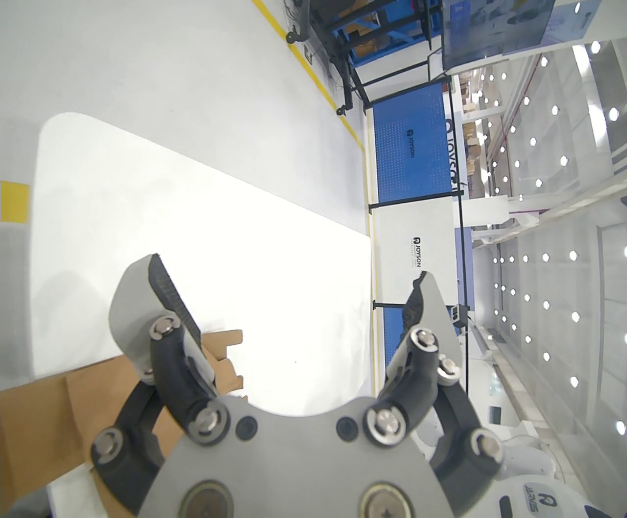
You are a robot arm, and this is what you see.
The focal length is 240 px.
Of the spot at (318, 19) and the spot at (487, 282), the one sitting further away is the spot at (487, 282).
Between the spot at (71, 157) and the spot at (375, 87), the lens is nearest to the spot at (71, 157).
Between the spot at (271, 38) and the spot at (375, 87), the distance is 2.35m.
